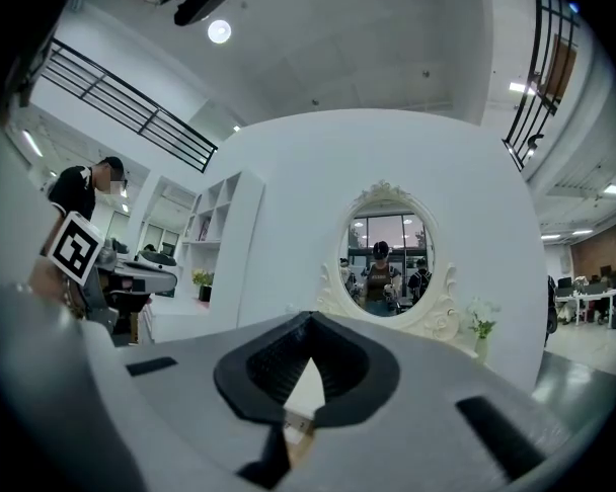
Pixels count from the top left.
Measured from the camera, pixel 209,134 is 317 cm away.
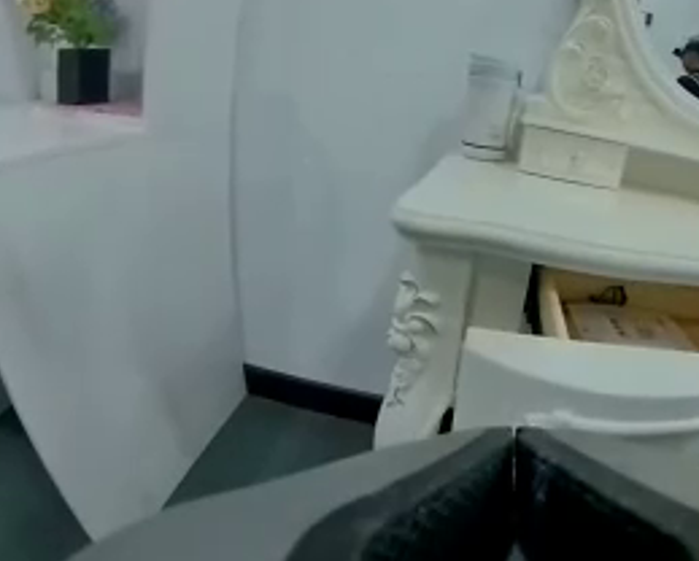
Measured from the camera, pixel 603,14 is 51 cm away.
